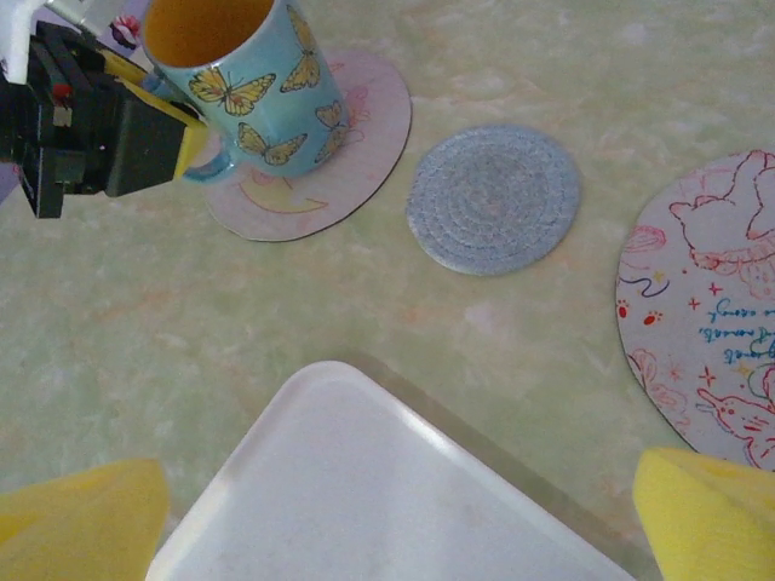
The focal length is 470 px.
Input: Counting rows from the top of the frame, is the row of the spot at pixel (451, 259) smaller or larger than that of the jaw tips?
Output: smaller
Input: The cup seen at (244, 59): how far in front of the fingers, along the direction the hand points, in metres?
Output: roughly 0.213 metres
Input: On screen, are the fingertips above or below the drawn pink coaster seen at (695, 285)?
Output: below
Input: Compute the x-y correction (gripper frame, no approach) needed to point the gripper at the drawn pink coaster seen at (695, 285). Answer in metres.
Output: right by 0.155 metres / down by 0.026 metres
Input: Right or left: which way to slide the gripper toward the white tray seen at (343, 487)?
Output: left
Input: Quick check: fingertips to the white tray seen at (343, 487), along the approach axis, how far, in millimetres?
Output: roughly 119 millimetres
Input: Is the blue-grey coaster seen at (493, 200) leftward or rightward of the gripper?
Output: right
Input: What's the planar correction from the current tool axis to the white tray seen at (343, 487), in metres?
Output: left by 0.028 metres / down by 0.132 metres
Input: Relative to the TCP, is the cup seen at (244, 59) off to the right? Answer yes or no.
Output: no
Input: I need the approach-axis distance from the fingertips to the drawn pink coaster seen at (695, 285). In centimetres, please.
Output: roughly 15.1 centimetres
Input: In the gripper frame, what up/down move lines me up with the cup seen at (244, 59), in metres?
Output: up by 0.080 metres
